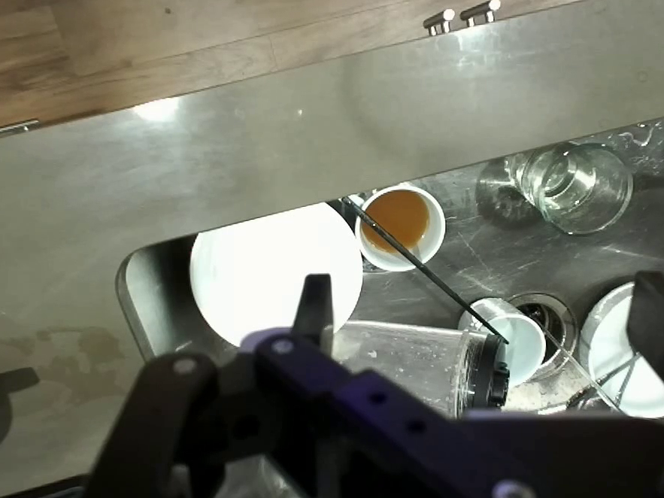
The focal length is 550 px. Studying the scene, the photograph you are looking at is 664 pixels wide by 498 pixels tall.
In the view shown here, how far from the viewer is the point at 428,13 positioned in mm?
1294

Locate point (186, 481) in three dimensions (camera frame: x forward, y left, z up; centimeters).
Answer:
(8.8, 2.2, -3.6)

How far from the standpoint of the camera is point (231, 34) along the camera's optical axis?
1294mm

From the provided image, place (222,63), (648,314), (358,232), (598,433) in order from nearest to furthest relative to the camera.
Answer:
(598,433)
(648,314)
(358,232)
(222,63)

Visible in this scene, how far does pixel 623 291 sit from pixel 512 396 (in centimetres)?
19.1

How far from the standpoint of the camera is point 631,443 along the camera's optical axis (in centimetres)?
8.6

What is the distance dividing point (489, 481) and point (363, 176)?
0.339 m

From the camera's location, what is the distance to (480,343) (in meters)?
0.511

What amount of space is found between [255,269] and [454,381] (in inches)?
8.45

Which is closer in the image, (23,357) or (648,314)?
(648,314)

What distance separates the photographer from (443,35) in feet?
1.210

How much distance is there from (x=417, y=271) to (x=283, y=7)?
2.945 feet

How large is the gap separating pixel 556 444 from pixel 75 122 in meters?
0.376

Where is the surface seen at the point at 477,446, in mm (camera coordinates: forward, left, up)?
(76, -20, -28)

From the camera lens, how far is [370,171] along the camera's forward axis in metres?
0.398

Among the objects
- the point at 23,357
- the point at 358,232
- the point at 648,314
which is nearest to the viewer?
the point at 648,314

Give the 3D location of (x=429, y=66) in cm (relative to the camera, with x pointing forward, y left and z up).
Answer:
(37.6, -6.7, 12.6)

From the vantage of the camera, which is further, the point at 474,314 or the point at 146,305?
the point at 474,314

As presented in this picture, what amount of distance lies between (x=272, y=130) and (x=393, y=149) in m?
0.086

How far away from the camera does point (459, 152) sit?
0.395 meters

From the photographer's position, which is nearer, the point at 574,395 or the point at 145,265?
the point at 145,265

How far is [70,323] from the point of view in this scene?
42.3cm

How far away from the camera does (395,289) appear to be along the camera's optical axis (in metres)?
0.635
